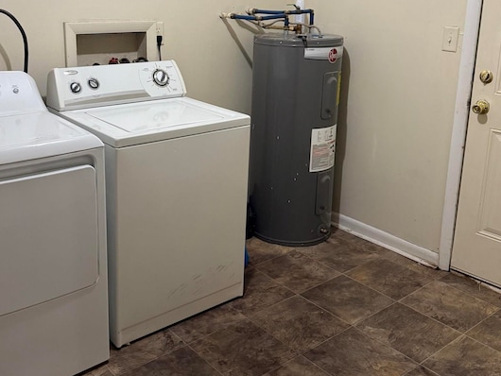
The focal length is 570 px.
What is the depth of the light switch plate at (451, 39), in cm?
261.3
